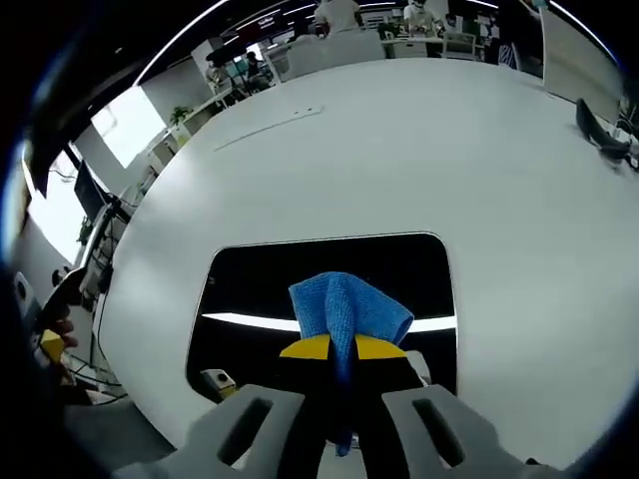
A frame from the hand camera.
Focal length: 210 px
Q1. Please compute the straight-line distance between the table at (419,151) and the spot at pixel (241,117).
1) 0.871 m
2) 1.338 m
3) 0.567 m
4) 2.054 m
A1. 3

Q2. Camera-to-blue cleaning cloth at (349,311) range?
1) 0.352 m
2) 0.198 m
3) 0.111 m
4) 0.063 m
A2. 3

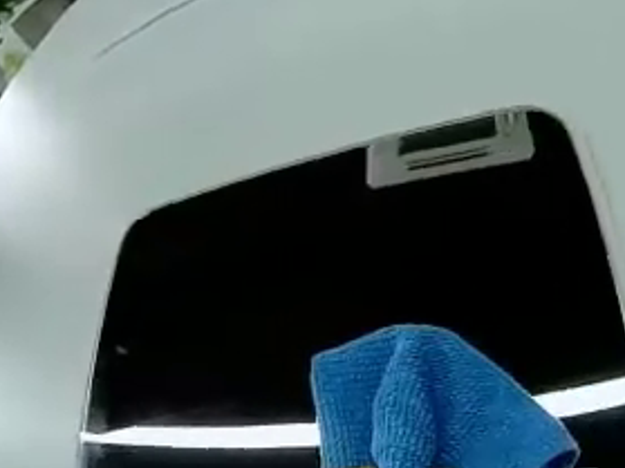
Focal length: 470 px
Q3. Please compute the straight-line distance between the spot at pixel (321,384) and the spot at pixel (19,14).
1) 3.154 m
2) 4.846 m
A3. 2

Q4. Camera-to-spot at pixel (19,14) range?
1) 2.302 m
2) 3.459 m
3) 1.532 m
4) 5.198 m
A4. 2

